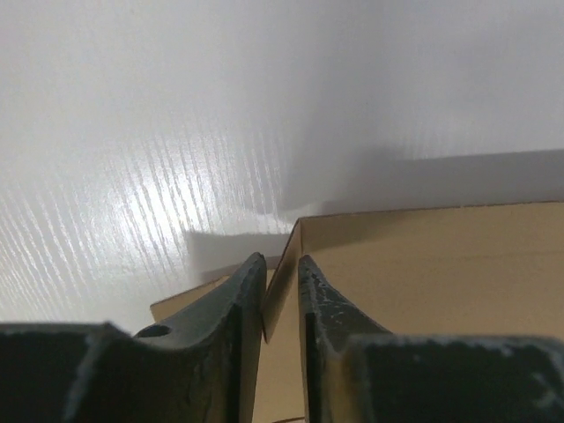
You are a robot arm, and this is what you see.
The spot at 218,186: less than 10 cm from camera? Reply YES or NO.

NO

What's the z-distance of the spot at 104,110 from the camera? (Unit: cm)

~14.5 cm

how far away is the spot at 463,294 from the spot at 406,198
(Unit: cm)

~6.3 cm

